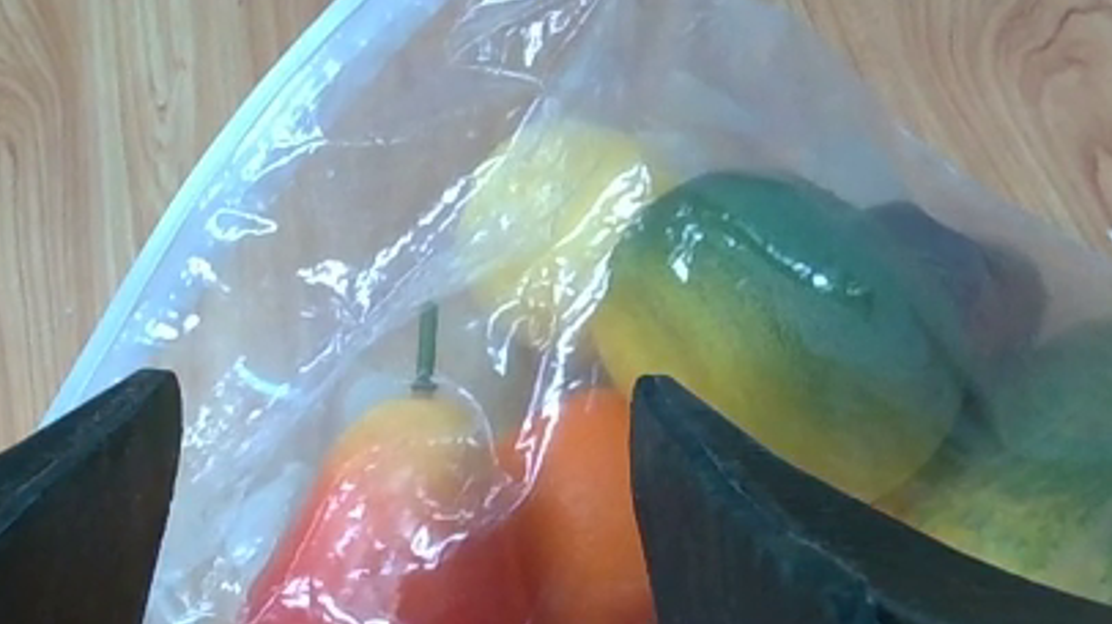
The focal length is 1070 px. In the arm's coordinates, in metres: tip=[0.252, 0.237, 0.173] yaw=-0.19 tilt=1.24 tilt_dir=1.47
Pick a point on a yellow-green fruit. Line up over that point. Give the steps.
Yellow-green fruit: pixel (757, 288)
Spot straight below the gripper: (565, 535)
Error right in the image ≈ 0.052 m
Error up in the image ≈ 0.031 m
Image right, in the arm's axes = (cos(yaw), sin(yaw)) = (cos(-0.19), sin(-0.19)) = (0.982, -0.189)
Image up, in the arm's axes = (-sin(yaw), cos(yaw)) = (0.189, 0.982)
Move = error right × image right + error up × image up = 0.052 × (0.982, -0.189) + 0.031 × (0.189, 0.982) = (0.057, 0.021) m
New position = tip + move = (0.252, 0.237) + (0.057, 0.021) = (0.309, 0.258) m
Length of the move = √(0.057² + 0.021²) = 0.061 m
Lined up to begin with (within 0.02 m)? 0.061 ≥ 0.02, so no
